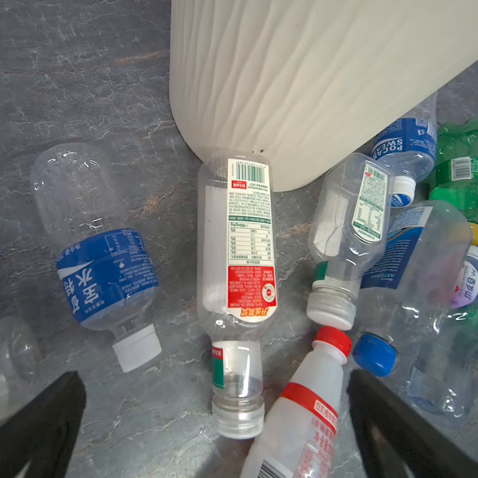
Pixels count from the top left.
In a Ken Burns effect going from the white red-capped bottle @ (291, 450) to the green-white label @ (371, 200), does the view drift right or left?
right
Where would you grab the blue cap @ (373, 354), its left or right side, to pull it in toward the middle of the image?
left
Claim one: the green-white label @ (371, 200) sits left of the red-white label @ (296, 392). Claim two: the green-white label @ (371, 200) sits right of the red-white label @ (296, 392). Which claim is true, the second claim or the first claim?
the second claim
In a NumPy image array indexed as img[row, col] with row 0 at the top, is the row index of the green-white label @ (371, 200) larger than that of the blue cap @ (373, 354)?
no
